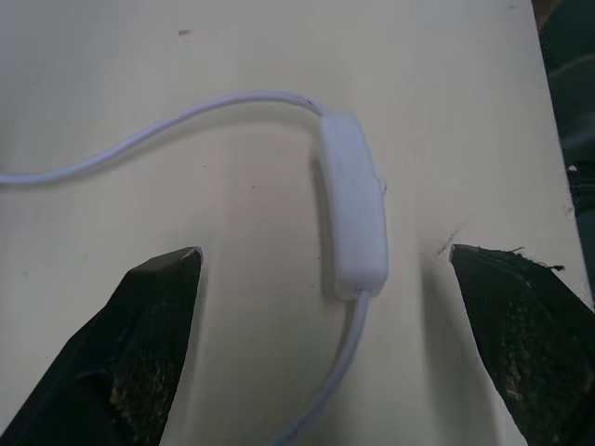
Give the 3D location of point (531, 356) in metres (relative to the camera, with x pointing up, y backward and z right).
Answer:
(-0.025, -0.067, 0.044)

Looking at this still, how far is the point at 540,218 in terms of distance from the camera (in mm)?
121

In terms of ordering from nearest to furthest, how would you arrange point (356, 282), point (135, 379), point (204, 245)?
point (135, 379), point (356, 282), point (204, 245)

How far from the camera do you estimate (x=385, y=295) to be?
111mm

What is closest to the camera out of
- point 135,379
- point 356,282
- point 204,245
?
point 135,379

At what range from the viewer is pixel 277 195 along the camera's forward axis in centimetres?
12.8

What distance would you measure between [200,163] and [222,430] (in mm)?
88

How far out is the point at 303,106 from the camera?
143mm

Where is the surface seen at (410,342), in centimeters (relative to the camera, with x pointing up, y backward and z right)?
(-3.4, -10.5, 3.3)

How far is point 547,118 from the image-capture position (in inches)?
5.46

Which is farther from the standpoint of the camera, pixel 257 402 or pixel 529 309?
pixel 257 402

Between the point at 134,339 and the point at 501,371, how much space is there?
74 millimetres

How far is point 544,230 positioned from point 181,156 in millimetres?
129

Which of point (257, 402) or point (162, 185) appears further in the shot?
point (162, 185)

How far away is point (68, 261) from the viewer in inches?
4.81

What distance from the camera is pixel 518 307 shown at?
0.232 feet

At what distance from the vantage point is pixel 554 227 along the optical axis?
0.12 meters

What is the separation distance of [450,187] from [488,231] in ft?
0.06

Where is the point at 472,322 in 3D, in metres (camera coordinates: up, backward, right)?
(-0.024, -0.089, 0.043)

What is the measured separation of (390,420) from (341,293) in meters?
0.04

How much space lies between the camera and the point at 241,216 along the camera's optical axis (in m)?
0.12

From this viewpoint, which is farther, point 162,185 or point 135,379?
point 162,185
